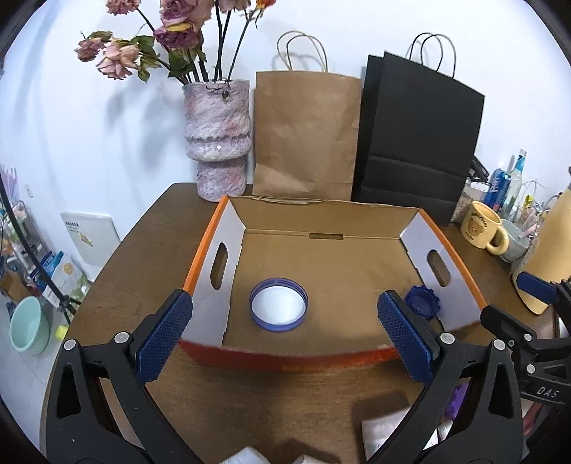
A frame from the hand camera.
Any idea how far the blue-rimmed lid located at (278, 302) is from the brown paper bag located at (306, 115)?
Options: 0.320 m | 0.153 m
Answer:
0.320 m
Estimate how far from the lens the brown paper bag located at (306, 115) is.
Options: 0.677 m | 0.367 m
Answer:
0.367 m
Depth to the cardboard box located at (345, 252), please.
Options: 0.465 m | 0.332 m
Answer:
0.332 m
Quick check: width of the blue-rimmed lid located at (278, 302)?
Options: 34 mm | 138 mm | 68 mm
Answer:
68 mm
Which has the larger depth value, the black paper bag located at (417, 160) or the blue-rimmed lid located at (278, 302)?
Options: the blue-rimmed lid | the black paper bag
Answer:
the black paper bag
